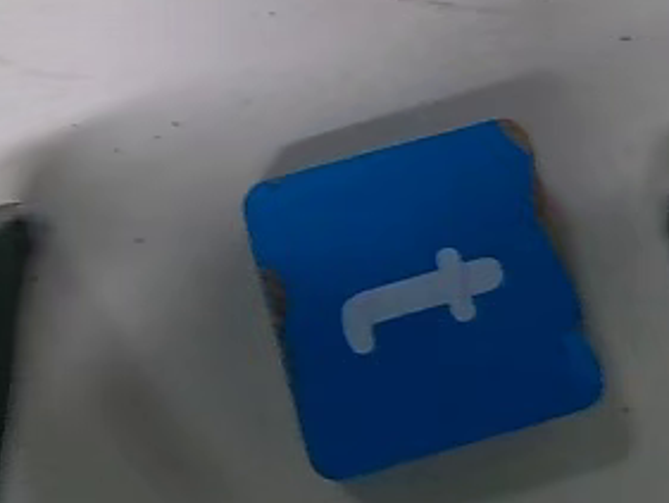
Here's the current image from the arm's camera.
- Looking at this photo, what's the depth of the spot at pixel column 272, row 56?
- 0.110 meters, roughly.
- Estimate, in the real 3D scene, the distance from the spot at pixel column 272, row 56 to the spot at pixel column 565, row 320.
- Approximately 0.045 meters.
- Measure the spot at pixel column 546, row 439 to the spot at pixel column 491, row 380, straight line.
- About 0.017 meters apart.
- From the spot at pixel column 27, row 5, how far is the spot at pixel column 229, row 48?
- About 0.024 meters apart.
